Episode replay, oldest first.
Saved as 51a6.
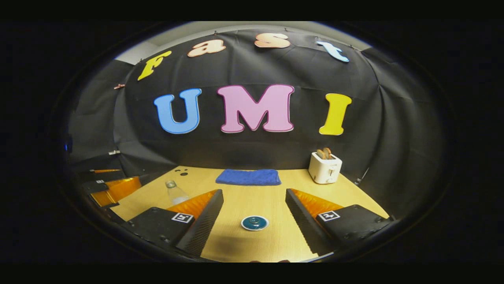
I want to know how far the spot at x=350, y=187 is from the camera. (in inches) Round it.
The spot at x=350, y=187 sits 20 in from the camera.
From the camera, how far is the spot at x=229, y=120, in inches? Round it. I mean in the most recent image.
The z-distance from the camera to the spot at x=229, y=120 is 27 in.
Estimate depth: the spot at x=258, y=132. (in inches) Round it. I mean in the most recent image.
The distance between the lens and the spot at x=258, y=132 is 27 in.
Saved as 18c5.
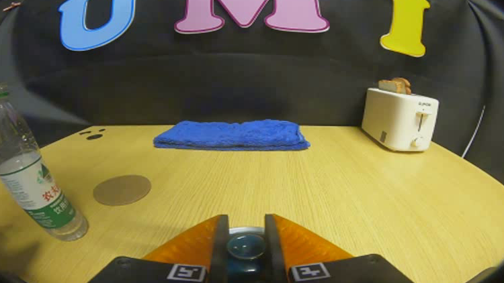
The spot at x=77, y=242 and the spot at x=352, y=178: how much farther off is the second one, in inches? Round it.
The range offset of the spot at x=352, y=178 beyond the spot at x=77, y=242 is 7 in.
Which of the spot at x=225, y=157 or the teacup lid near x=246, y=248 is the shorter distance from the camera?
Comparing the spot at x=225, y=157 with the teacup lid near x=246, y=248, the nearer to the camera is the teacup lid near x=246, y=248.
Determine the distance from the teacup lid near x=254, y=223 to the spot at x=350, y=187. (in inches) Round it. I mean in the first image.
Taking depth into account, the teacup lid near x=254, y=223 and the spot at x=350, y=187 are 22 in apart.
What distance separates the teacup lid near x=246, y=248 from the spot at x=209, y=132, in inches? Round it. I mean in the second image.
A straight line from the teacup lid near x=246, y=248 to the spot at x=209, y=132 would be 18 in long.
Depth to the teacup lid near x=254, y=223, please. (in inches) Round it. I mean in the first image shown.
The z-distance from the camera to the teacup lid near x=254, y=223 is 14 in.
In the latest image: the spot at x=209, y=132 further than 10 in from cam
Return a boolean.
True
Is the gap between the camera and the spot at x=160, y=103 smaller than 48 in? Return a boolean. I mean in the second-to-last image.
True
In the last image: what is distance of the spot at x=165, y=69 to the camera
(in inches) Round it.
The depth of the spot at x=165, y=69 is 22 in.
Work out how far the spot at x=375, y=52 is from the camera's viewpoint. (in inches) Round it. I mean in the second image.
The camera sees the spot at x=375, y=52 at a depth of 20 in.
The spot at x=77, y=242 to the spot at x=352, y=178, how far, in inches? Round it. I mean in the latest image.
Measured point to point, the spot at x=77, y=242 and the spot at x=352, y=178 are 17 in apart.
